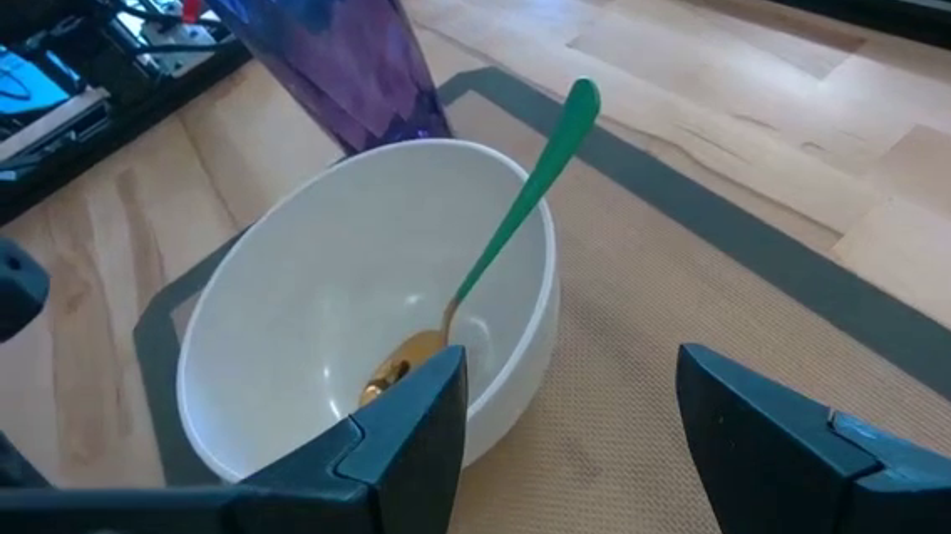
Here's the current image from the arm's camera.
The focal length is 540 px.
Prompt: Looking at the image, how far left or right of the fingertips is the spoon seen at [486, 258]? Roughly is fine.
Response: 3 centimetres to the left

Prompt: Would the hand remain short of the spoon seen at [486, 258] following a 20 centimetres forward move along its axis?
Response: no

